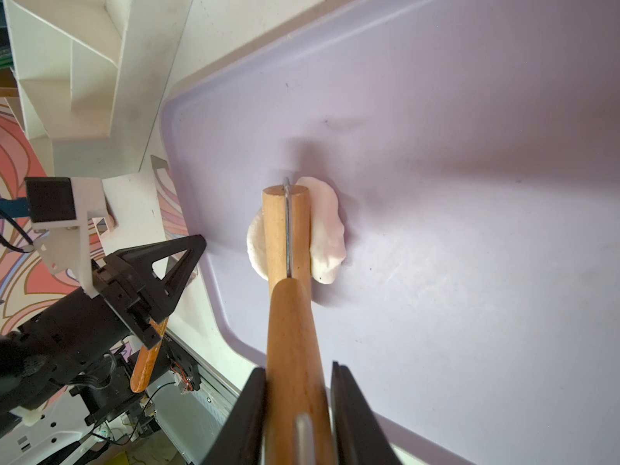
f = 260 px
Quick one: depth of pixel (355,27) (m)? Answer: around 0.134 metres
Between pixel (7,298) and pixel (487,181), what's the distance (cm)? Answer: around 83.8 centimetres
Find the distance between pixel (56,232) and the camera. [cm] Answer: around 20.2 centimetres
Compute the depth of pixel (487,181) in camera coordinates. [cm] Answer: around 12.2 centimetres
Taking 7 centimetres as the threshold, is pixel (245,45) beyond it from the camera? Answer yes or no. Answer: yes
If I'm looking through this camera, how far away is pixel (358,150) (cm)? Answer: around 15.4 centimetres
